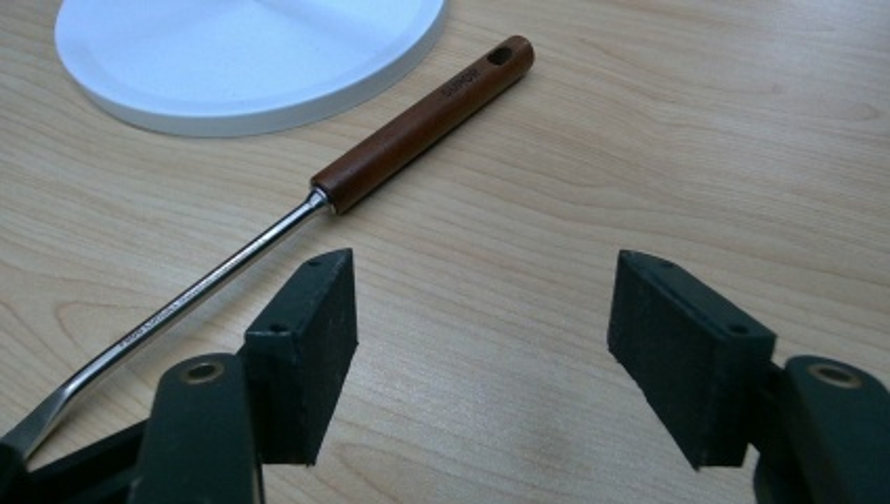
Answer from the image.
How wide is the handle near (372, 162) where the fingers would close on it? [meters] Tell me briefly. It's about 0.016 metres across.
